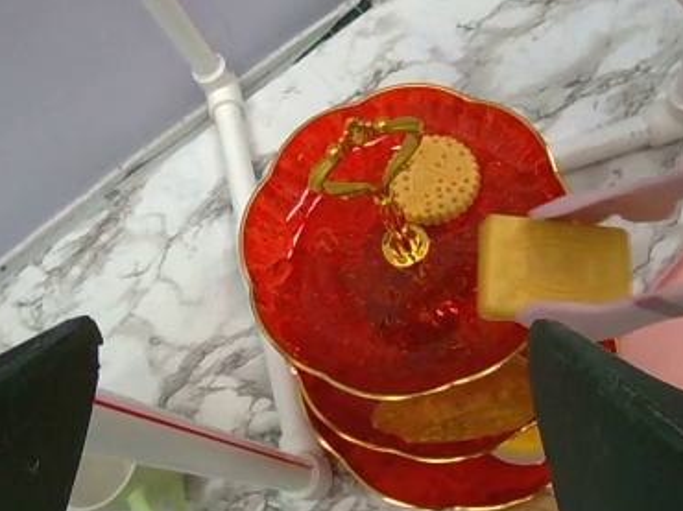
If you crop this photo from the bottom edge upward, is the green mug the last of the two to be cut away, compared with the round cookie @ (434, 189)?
no
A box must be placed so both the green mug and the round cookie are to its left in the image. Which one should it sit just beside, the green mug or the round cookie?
the round cookie
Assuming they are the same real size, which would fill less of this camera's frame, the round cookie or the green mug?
the green mug
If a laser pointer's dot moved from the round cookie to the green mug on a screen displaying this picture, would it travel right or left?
left
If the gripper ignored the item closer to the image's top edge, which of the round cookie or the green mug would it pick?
the green mug
